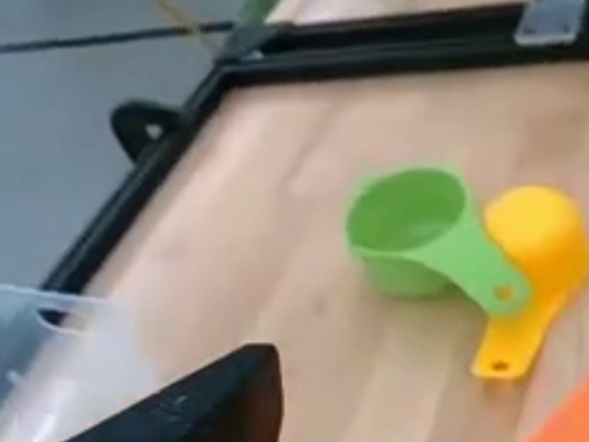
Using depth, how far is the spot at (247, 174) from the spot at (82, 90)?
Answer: around 255 cm
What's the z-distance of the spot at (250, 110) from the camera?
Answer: around 77 cm
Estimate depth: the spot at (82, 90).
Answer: around 311 cm
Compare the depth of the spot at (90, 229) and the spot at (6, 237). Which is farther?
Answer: the spot at (6, 237)
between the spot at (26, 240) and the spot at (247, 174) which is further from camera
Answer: the spot at (26, 240)
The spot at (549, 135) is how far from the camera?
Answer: around 59 cm
